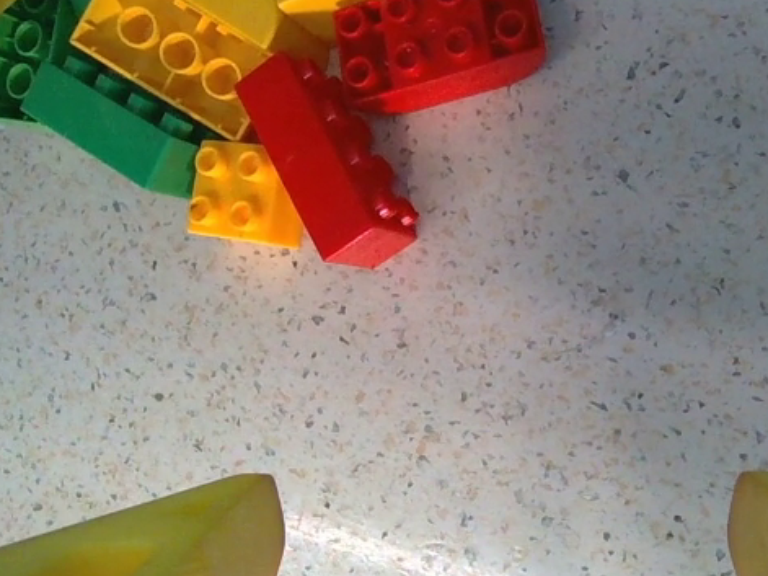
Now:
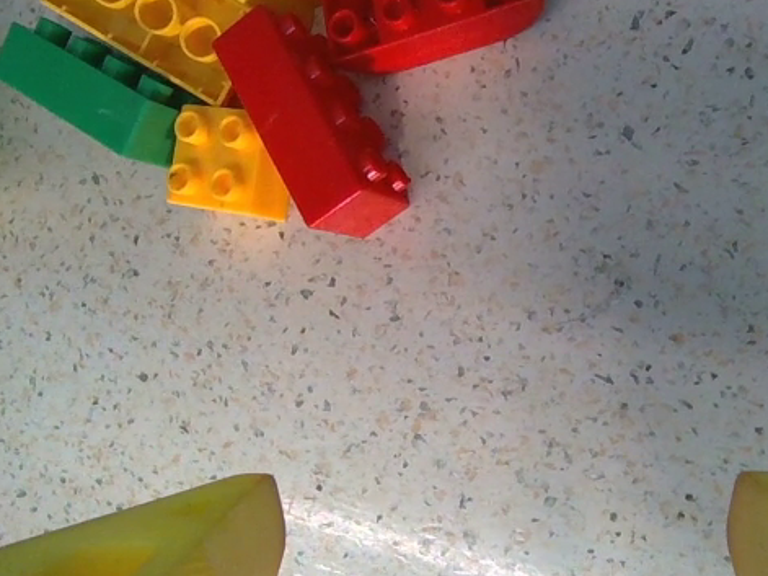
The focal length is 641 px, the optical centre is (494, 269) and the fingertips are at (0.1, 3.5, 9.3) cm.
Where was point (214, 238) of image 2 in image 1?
[230, 265]
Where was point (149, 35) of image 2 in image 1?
[172, 74]
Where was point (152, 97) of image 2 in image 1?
[174, 133]
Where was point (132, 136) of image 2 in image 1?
[155, 170]
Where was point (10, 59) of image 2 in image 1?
[37, 93]
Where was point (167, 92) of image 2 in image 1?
[188, 128]
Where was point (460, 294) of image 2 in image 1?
[464, 323]
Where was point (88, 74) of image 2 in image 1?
[113, 110]
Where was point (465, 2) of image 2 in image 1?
[473, 52]
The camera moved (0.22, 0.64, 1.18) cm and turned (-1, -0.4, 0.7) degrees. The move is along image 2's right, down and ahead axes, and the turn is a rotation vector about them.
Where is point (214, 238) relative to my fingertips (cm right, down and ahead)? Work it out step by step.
In image 1: (230, 265)
Lens distortion: small
With the camera's turn undone = (230, 265) rotated by (1, 0.4, -0.7) degrees = (235, 257)
Parallax in x = 235 − 214 = 21 px
Pixels from centre = 235 − 494 = -259 px
Depth = (focal length × move right − pixels from centre × move ahead) ÷ parallax = (641 × 0.22 − (-259) × 1.18) ÷ 21 = (141.02 − (-305.62)) ÷ 21 = 446.64 ÷ 21 = 21.3 cm
Right of the camera = (x − centre x) × depth ÷ focal length = (214 − 494) × 21.3 ÷ 641 = -9.3 cm
Down from the camera = (y − centre y) × depth ÷ focal length = (238 − 269) × 21.3 ÷ 641 = -1.0 cm
Offset = (right, down, depth) − fingertips = (-9.3, -1.0, 21.3) − (0.1, 3.5, 9.3) = (-9.4, -4.5, 12.0) cm
Between the fingers? no
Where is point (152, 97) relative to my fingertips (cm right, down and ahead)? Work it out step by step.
In image 1: (174, 133)
Lens distortion: small
With the camera's turn undone = (174, 133) rotated by (1, 0.4, -0.7) degrees = (177, 126)
Parallax in y = 126 − 97 = 29 px
Pixels from centre = 126 − 269 = -143 px
Depth = (focal length × move down − pixels from centre × move ahead) ÷ parallax = (641 × 0.64 − (-143) × 1.18) ÷ 29 = (410.24 − (-168.74)) ÷ 29 = 578.98 ÷ 29 = 20.0 cm
Right of the camera = (x − centre x) × depth ÷ focal length = (152 − 494) × 20.0 ÷ 641 = -10.7 cm
Down from the camera = (y − centre y) × depth ÷ focal length = (97 − 269) × 20.0 ÷ 641 = -5.4 cm
Offset = (right, down, depth) − fingertips = (-10.7, -5.4, 20.0) − (0.1, 3.5, 9.3) = (-10.8, -8.9, 10.7) cm
Between the fingers? no
